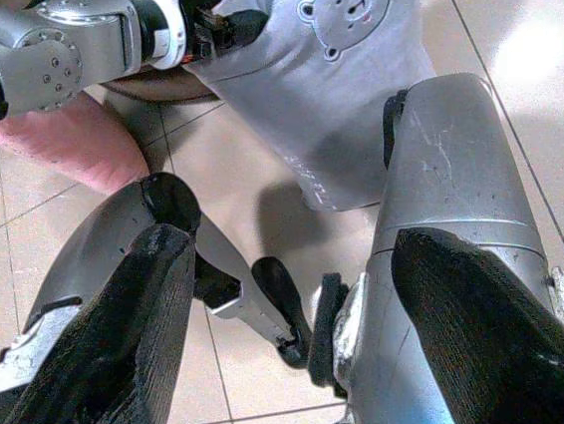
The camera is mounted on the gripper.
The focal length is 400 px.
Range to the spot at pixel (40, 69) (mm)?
Approximately 242 mm.
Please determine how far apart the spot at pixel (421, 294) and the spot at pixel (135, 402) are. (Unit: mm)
My estimate is 63 mm.
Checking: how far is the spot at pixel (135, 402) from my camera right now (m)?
Close to 0.062 m.
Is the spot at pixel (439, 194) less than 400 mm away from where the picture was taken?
yes
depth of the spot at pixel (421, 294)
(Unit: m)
Estimated at 0.092 m.
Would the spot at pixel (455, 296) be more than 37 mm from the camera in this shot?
yes
